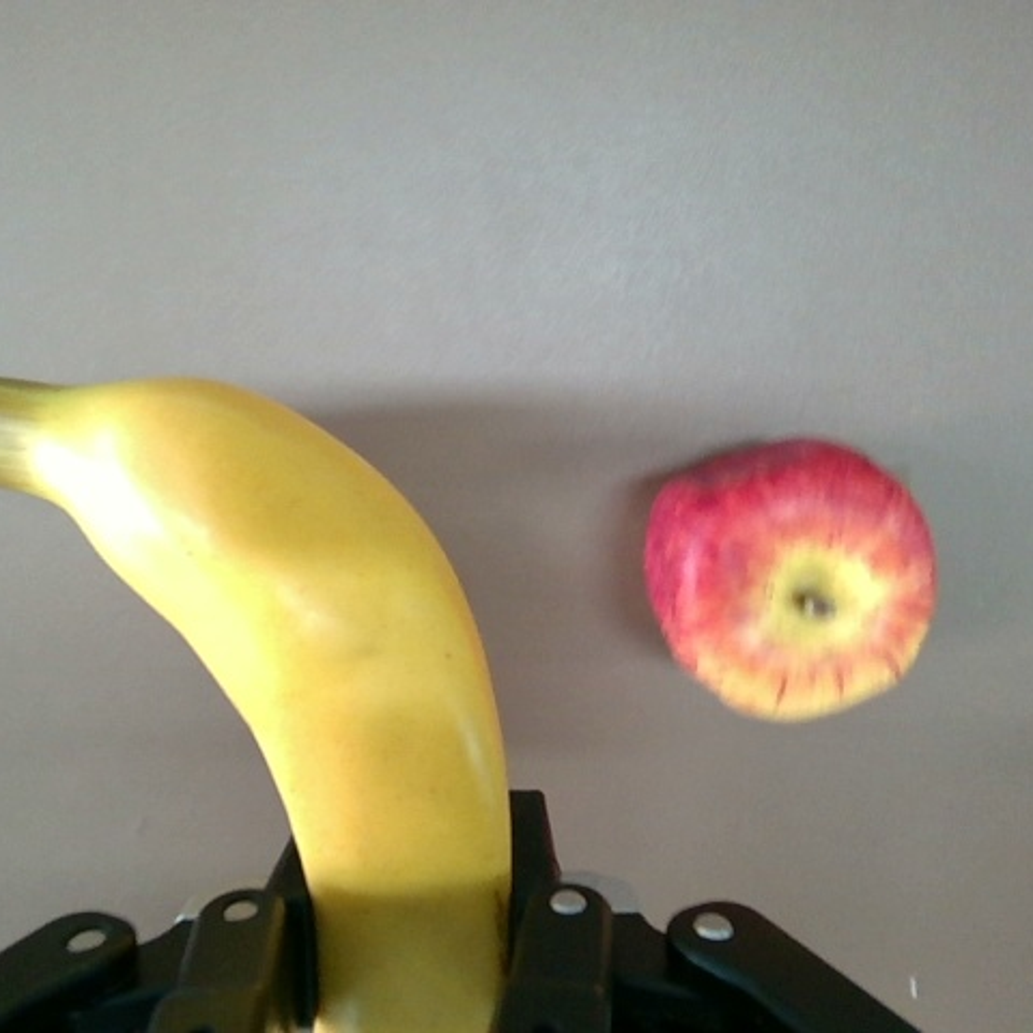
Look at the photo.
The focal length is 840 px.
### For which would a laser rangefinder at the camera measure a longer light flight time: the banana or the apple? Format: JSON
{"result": "the apple"}

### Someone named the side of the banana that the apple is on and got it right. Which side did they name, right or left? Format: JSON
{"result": "right"}

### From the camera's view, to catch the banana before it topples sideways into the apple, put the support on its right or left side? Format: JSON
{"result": "right"}

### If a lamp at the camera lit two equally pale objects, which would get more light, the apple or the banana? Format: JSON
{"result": "the banana"}

